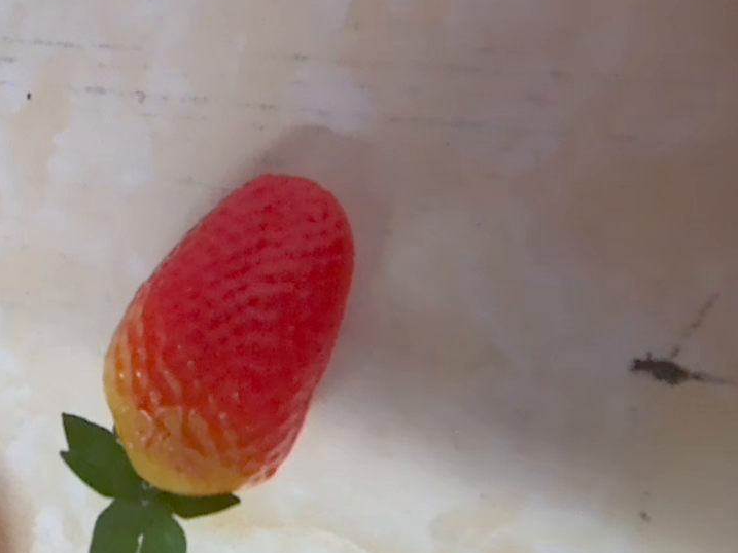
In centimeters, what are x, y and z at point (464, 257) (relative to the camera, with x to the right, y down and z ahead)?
(1.7, -0.4, 14.7)

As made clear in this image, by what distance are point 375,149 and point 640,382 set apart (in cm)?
6.3

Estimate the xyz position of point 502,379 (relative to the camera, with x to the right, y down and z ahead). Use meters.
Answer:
(0.023, 0.019, 0.146)

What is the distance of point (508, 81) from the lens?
14.7 centimetres

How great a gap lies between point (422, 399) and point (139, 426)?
58mm

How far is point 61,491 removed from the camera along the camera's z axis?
0.154 meters

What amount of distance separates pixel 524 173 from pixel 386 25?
0.128 ft

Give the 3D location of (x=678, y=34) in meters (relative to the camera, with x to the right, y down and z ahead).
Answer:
(0.052, -0.040, 0.145)

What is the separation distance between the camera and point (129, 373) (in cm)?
11.7

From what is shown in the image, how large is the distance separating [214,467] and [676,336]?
0.085 m

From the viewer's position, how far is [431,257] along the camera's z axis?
14.8 cm

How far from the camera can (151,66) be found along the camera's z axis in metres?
0.154

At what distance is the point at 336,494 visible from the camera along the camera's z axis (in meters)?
0.148

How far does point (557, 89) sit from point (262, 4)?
61 millimetres

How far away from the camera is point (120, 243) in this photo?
6.05 inches

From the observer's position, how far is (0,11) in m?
0.158

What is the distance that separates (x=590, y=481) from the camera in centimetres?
14.4

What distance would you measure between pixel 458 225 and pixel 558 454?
0.044 meters
